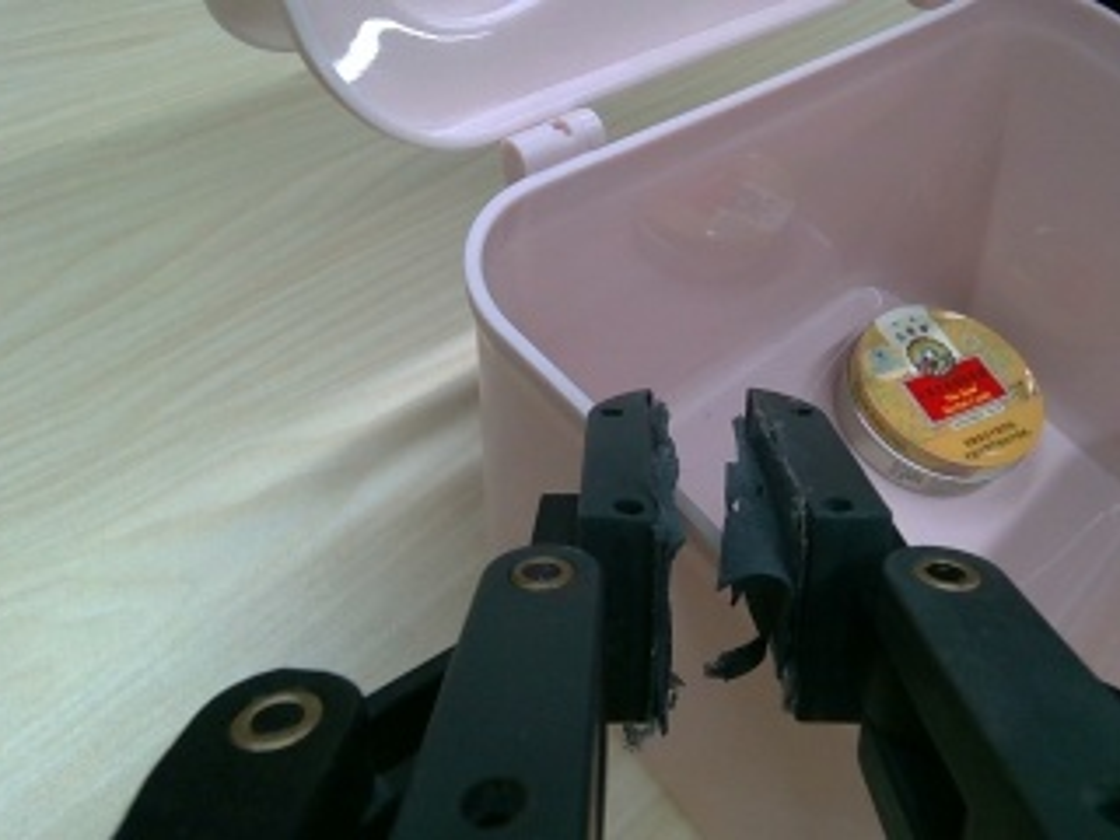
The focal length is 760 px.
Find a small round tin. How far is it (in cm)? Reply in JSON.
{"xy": [939, 390], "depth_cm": 26.5}
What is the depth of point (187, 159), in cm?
30.2
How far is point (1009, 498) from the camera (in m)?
0.273
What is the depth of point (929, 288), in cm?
30.0
